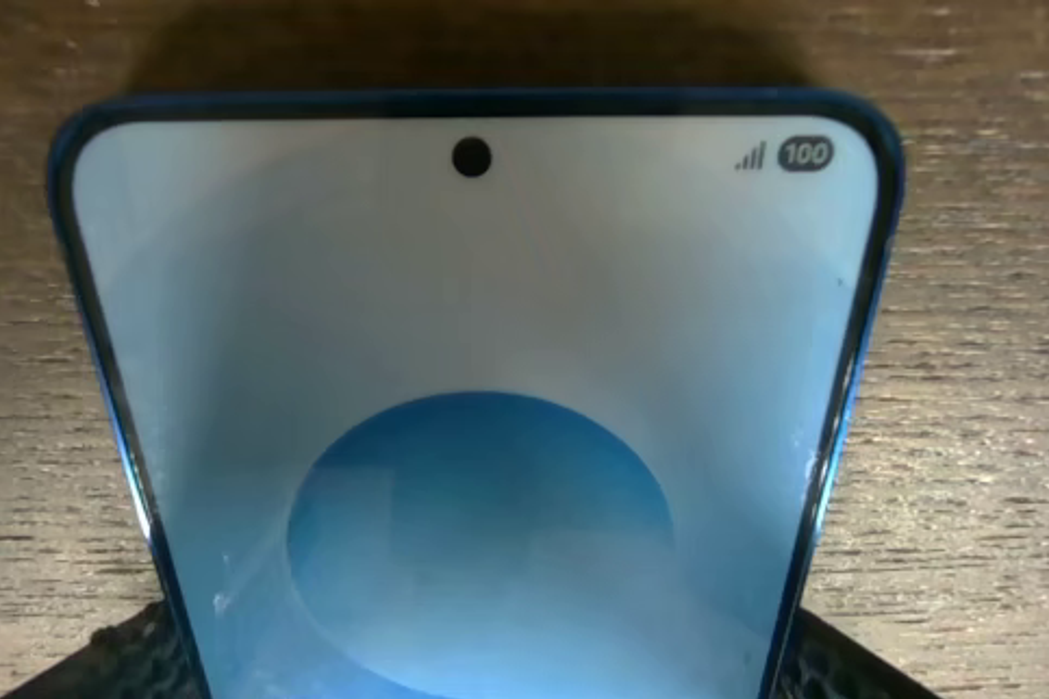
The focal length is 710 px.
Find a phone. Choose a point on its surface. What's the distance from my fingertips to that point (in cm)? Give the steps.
Where the fingertips would meet: pixel (493, 641), depth ≈ 9.5 cm
Phone: pixel (478, 313), depth ≈ 6.5 cm
Forward = object depth − fingertip depth = 6.5 − 9.5 = -3.0 cm
Right of the fingertips ≈ -0.1 cm
Down from the fingertips ≈ -4.1 cm
Total distance = √(forward² + right² + down²) = √((-3.0)² + (-0.1)² + (-4.1)²) = 5.1 cm
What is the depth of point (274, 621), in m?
0.081
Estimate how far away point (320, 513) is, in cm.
7.4
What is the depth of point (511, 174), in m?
0.060
